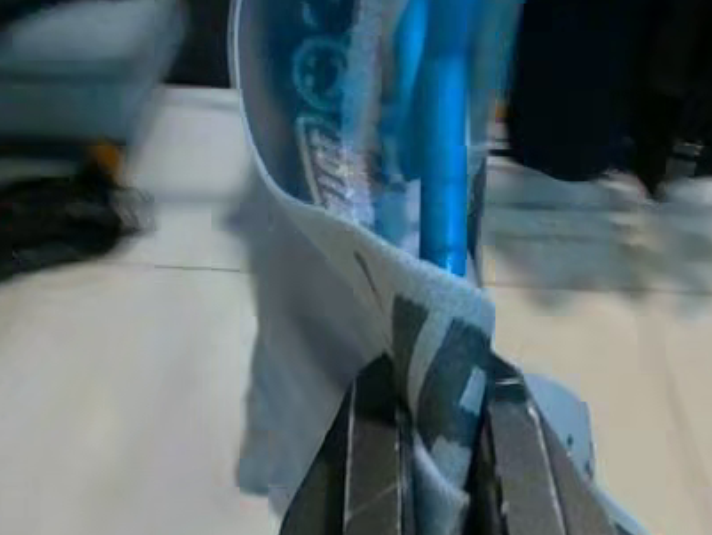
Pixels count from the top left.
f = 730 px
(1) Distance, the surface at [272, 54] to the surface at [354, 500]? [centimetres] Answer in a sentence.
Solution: As the crow flies, the surface at [272, 54] to the surface at [354, 500] is 8.7 centimetres.
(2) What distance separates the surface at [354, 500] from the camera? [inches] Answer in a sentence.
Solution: From the viewpoint of this photo, the surface at [354, 500] is 2.8 inches away.
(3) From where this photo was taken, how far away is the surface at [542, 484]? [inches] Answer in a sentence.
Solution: From where the picture was taken, the surface at [542, 484] is about 2.8 inches away.
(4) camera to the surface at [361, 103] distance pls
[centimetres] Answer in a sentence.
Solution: The range from the camera to the surface at [361, 103] is 11.7 centimetres.
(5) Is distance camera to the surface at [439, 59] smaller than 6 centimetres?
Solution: No
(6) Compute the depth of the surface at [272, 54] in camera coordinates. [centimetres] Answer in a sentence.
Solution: The camera is separated from the surface at [272, 54] by 13.1 centimetres.
